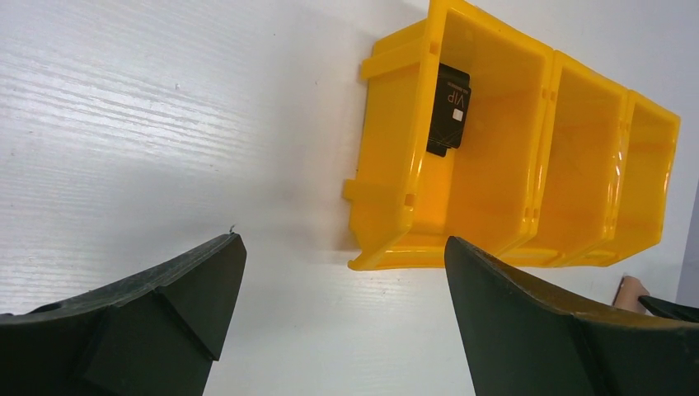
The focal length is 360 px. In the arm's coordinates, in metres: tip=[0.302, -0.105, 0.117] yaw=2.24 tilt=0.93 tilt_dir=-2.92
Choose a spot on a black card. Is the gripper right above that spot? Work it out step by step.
Black card: at (452, 94)
Where the gripper would land: (268, 214)
Offset right in the image ≈ 0.156 m
Offset up in the image ≈ 0.094 m
Image right, in the arm's axes = (cos(yaw), sin(yaw)) = (cos(2.24), sin(2.24)) = (-0.620, 0.784)
Image up, in the arm's axes = (-sin(yaw), cos(yaw)) = (-0.784, -0.620)
Move = offset right · image right + offset up · image up = 0.156 · (-0.620, 0.784) + 0.094 · (-0.784, -0.620) = (-0.170, 0.064) m
Target = tip + move = (0.302, -0.105) + (-0.170, 0.064) = (0.132, -0.041) m
Distance to move = √((-0.170)² + 0.064²) = 0.182 m
Lined up (within 0.02 m)? 0.182 ≥ 0.02, so no
